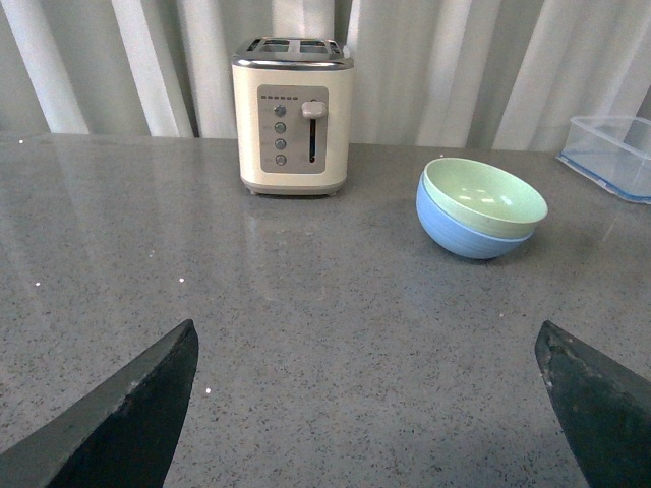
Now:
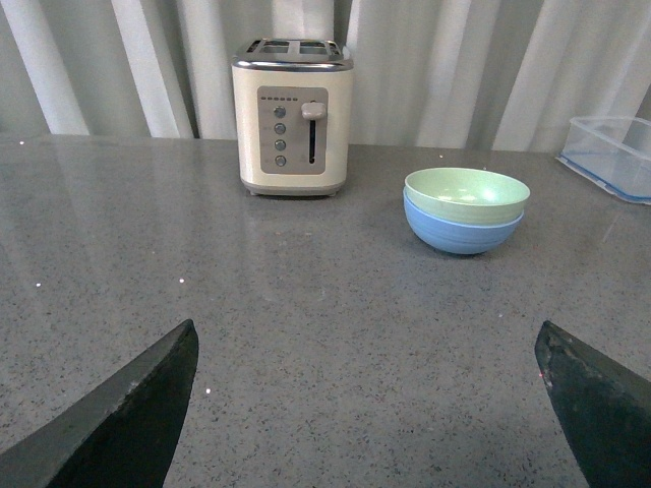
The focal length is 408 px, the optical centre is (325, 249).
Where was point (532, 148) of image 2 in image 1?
[533, 148]
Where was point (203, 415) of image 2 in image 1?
[203, 415]
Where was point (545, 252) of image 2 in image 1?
[546, 252]
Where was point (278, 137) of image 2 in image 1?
[278, 136]
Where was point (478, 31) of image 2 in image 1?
[479, 30]
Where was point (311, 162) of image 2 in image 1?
[312, 161]
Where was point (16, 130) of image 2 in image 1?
[16, 129]
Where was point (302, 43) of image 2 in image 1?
[302, 41]
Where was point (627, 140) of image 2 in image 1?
[627, 140]
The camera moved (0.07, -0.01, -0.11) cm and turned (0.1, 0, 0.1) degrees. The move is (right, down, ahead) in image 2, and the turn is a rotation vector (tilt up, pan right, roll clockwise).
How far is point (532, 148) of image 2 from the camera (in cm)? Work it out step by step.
In image 1: (533, 148)
Lens distortion: small
With the camera's turn undone = (533, 148) rotated by (-0.1, 0, -0.1) degrees = (533, 148)
Shift in x = 533 − 532 = 1 px, too small to triangulate
Depth by eye ≈ 80.2 cm
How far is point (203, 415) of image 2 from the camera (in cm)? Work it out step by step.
In image 1: (203, 415)
Lens distortion: small
With the camera's turn undone = (203, 415) rotated by (-0.1, 0, -0.1) degrees = (203, 416)
Shift in y = 416 − 415 = 1 px, too small to triangulate
Depth by eye ≈ 28.3 cm
